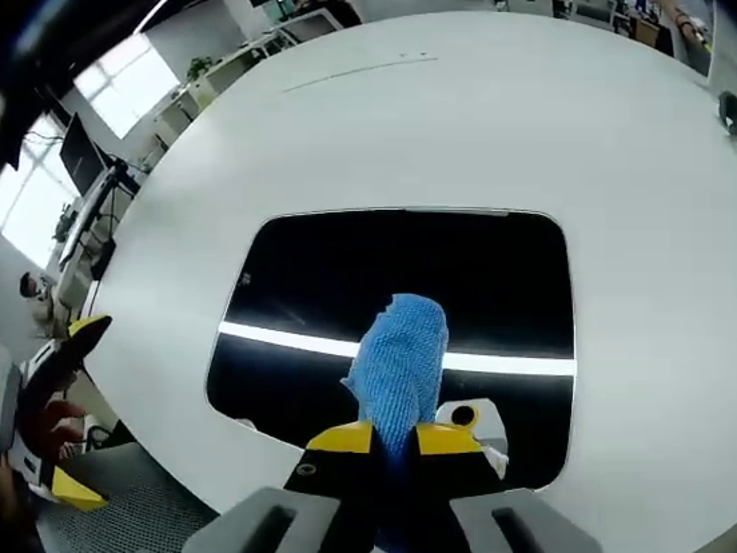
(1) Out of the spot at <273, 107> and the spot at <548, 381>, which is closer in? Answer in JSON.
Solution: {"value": "spot at <548, 381>"}
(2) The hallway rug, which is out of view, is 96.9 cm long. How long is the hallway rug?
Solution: The hallway rug is 96.9 cm long.
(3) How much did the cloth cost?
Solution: I can't tell the cloth's price from the photo.
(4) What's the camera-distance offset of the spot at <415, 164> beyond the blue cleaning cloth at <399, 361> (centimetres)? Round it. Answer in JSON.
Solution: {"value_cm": 10}
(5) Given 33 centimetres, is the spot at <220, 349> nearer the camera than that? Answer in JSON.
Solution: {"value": true}
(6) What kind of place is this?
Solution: An office with a white table
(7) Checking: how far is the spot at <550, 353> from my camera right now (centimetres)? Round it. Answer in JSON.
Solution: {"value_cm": 11}
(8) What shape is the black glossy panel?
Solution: It is roughly rectangular with rounded corners.
